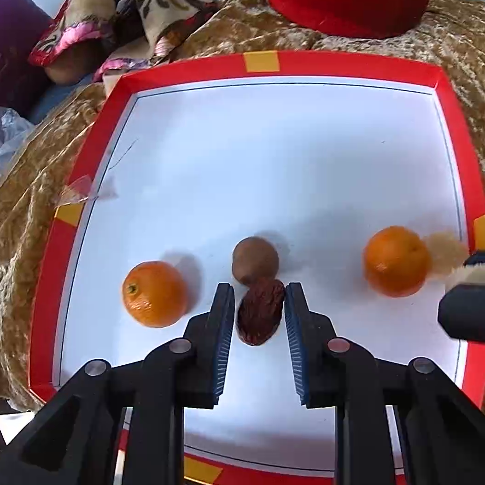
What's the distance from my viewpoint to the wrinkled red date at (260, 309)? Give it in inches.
4.3 inches.
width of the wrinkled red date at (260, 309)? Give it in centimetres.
1.8 centimetres.
